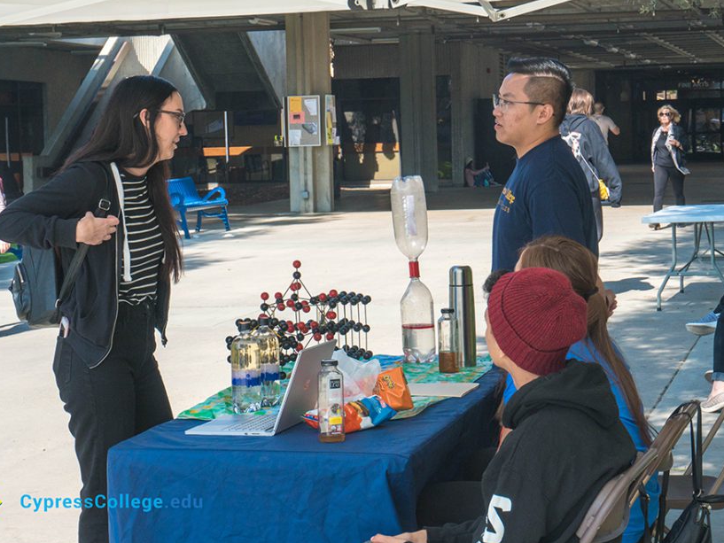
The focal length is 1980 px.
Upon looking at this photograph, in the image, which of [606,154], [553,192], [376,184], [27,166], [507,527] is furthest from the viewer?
[376,184]

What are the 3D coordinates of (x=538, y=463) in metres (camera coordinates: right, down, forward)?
(0.38, 0.42, 4.31)

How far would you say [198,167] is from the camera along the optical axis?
56521 millimetres

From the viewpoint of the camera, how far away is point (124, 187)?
651 cm

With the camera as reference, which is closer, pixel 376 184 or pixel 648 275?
pixel 648 275

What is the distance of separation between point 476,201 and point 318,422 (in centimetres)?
3768

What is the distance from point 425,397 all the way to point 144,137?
126 centimetres

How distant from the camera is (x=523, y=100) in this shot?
6.99m

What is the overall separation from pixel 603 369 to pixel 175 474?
1.22m

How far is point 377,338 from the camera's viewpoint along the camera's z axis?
50.7ft

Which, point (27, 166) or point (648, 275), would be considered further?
point (27, 166)

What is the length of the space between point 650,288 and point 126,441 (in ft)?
45.2

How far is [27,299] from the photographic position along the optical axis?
666 centimetres

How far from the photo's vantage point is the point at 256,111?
5535cm

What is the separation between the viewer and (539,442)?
4330 millimetres

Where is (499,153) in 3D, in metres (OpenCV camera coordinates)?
(3.96, -3.40, 57.13)

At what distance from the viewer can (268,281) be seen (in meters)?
21.5

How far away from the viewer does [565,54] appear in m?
66.0

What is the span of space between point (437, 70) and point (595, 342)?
167ft

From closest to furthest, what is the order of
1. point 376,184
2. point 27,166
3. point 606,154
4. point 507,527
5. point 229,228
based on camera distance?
1. point 507,527
2. point 606,154
3. point 229,228
4. point 27,166
5. point 376,184

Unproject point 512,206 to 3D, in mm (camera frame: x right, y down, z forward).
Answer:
(525, -225, 6900)

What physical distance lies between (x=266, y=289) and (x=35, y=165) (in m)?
30.5

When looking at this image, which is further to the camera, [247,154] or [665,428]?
[247,154]
